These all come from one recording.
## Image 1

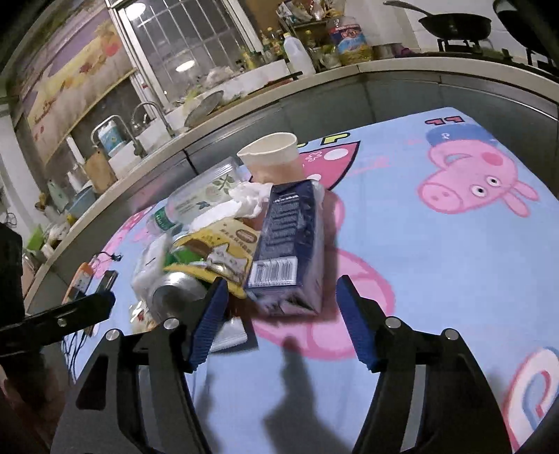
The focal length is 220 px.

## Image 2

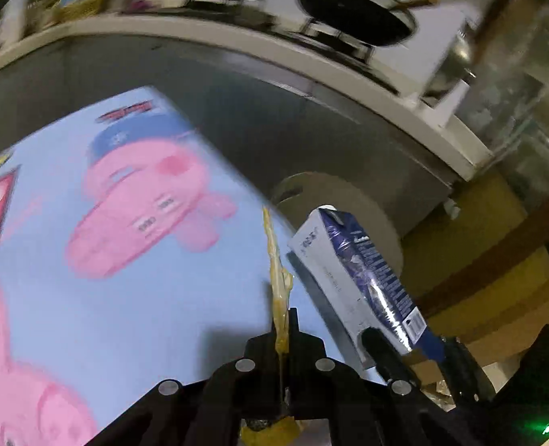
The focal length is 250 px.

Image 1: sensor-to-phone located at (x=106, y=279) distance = 0.36 m
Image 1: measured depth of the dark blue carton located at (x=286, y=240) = 0.15 m
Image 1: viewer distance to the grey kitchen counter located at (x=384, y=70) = 0.55 m
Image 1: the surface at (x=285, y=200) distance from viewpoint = 0.19 m
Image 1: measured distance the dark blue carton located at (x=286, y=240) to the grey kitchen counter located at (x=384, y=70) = 0.78 m
